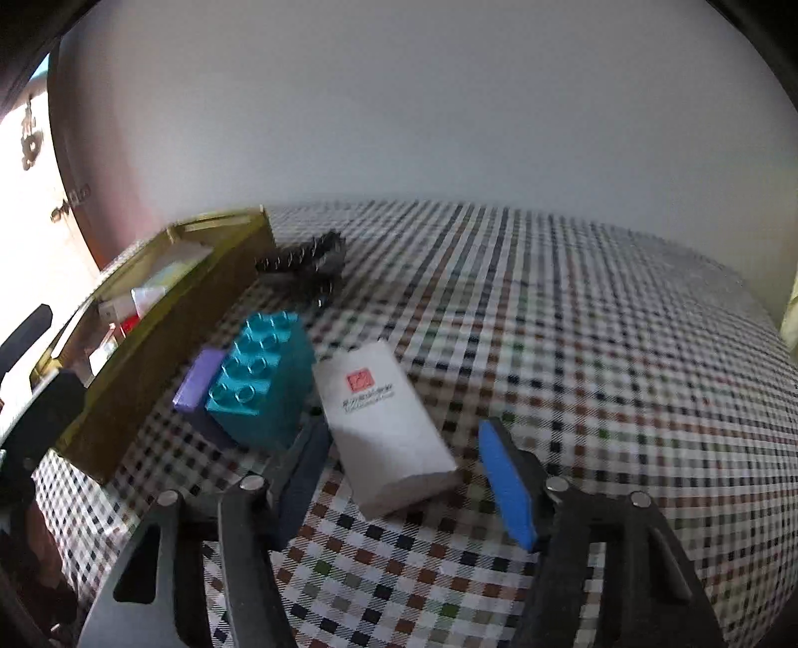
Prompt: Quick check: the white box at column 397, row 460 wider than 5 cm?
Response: No.

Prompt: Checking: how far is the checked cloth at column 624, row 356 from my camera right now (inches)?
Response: Roughly 6.4 in.

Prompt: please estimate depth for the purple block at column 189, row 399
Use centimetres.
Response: Around 11.7 cm.

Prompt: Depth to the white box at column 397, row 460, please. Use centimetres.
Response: I'd estimate 10.8 cm.

